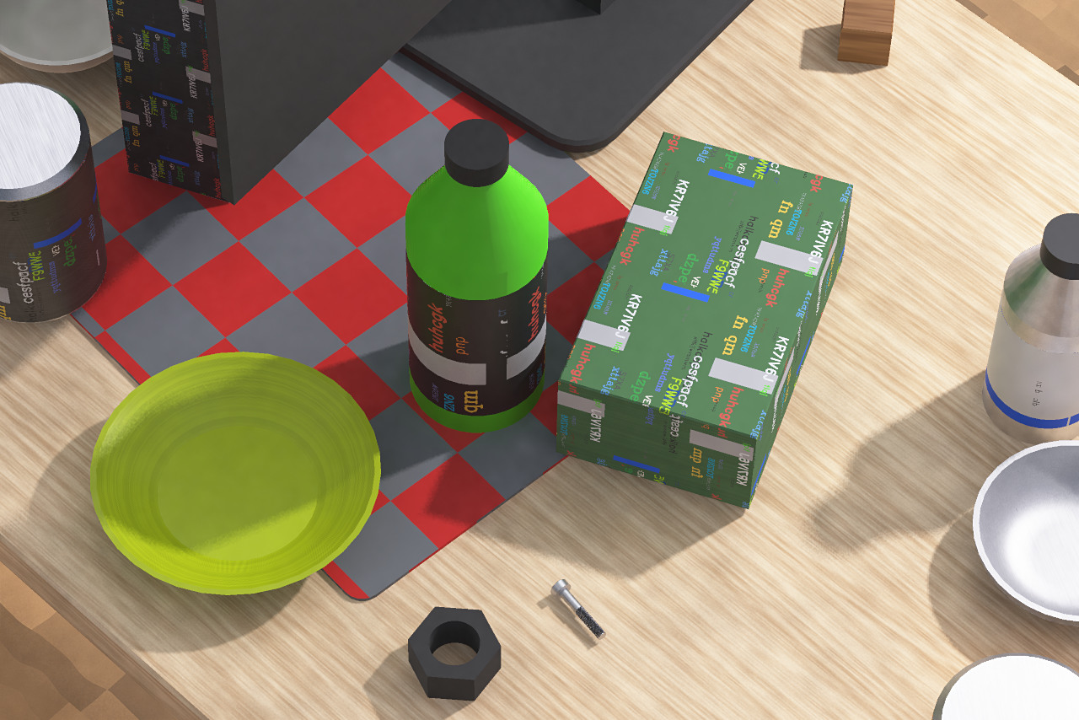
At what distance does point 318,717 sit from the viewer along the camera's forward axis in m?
1.711

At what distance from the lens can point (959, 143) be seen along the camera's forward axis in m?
1.914

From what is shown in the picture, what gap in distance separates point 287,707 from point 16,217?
0.899ft

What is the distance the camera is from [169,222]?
1.875m

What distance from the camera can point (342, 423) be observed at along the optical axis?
1.783 m

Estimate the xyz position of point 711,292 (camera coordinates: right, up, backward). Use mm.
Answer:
(85, 33, -1774)

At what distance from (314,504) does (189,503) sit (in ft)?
0.202

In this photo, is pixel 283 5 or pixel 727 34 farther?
pixel 727 34

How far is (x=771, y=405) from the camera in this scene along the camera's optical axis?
174.7cm

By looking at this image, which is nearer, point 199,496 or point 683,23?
point 199,496

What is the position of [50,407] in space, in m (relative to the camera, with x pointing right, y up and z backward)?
(-0.245, -0.024, -1.810)

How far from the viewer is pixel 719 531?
1.773 m

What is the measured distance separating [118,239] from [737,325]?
1.095 feet

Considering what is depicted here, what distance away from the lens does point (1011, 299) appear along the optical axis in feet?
5.705

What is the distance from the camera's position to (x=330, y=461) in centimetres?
178.1

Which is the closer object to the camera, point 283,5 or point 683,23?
point 283,5

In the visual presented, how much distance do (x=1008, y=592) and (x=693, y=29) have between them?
1.271 ft

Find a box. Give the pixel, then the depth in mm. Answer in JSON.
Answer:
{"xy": [703, 319], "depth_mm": 1765}

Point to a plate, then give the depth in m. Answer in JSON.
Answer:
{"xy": [235, 473], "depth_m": 1.782}
